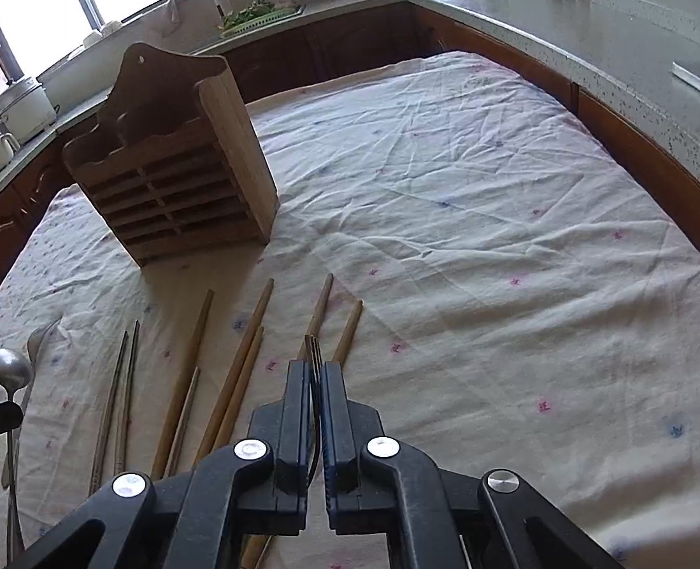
Query: Which is nearer to us in this shot, the spot at pixel 482,371 or the spot at pixel 267,422?
Result: spot at pixel 267,422
Query: Report the depth value at the spot at pixel 313,336. Use centimetres. Number only.
Result: 23.2
Query: The spot at pixel 609,118: more than 70 cm from the lens or not?
Result: No.
Query: please estimate depth for the spot at pixel 5,257
Use centimetres. Number only.
Result: 89.9
Query: Distance from camera: which is greater, the spot at pixel 381,21 or the spot at pixel 527,362?
Result: spot at pixel 381,21
